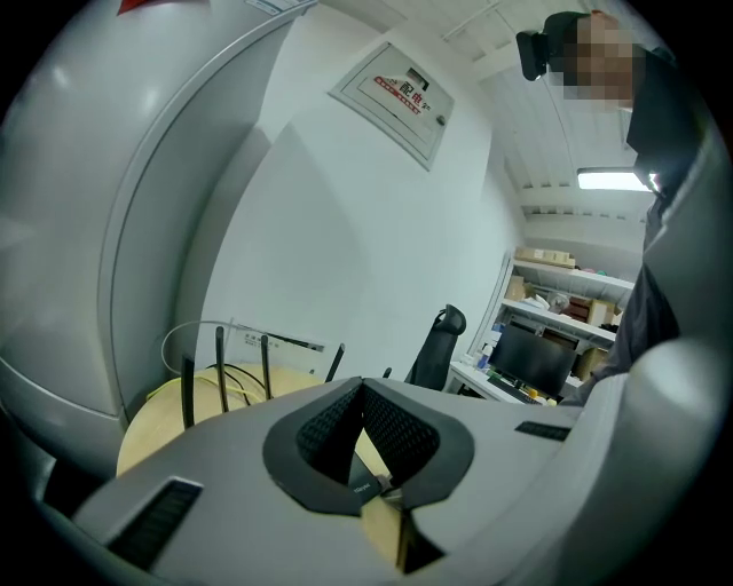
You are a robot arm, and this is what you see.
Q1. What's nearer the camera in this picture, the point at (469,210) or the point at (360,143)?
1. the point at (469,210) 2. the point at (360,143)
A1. 2

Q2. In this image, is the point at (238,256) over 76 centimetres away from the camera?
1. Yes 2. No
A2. 2

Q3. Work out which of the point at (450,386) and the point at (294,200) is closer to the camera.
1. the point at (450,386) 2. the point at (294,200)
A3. 2

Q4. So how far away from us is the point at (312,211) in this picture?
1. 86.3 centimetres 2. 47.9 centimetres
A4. 2

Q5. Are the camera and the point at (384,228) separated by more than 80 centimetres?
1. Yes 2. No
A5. 2

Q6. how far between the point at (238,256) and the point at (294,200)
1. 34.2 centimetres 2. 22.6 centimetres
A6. 2

